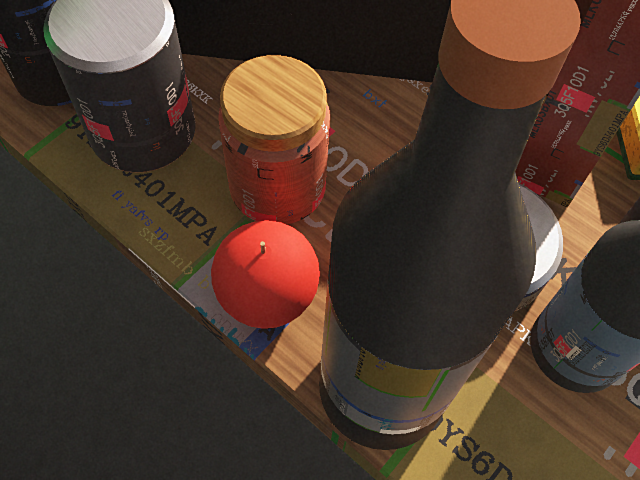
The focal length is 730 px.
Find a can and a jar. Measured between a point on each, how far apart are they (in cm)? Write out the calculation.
Can: at (124, 79), depth ≈ 41.3 cm
Jar: at (275, 138), depth ≈ 39.8 cm
Difference across the image ≈ 9.3 cm
Depth difference = 41.3 - 39.8 = 1.5 cm
Distance = sqrt(difference across the image^2 + depth difference^2) = sqrt(9.3^2 + 1.5^2) = 9.4 cm
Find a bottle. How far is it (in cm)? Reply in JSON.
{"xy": [440, 228], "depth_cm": 22.5}
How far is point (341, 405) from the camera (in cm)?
37.8
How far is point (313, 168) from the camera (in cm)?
43.6
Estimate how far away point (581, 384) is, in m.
0.42
